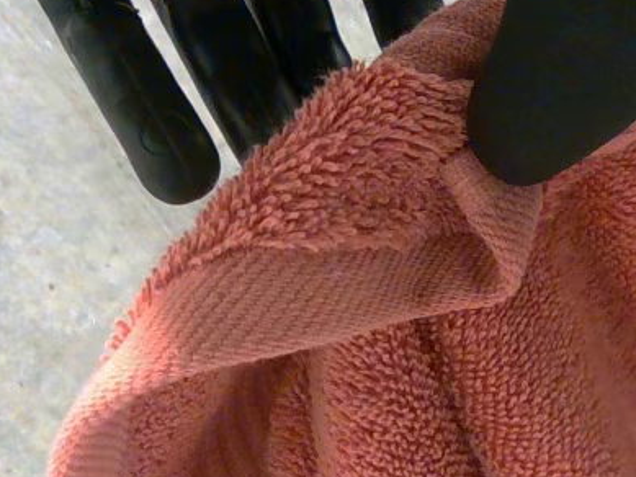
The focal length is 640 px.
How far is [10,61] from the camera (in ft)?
2.141

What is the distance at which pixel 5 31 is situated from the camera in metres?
0.652

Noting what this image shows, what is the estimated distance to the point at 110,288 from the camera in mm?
674

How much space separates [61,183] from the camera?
2.177ft

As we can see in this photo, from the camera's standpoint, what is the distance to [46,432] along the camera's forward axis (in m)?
0.651

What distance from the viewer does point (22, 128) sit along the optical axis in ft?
2.146

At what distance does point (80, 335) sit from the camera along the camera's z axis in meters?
0.664

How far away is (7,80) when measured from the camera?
65.1cm
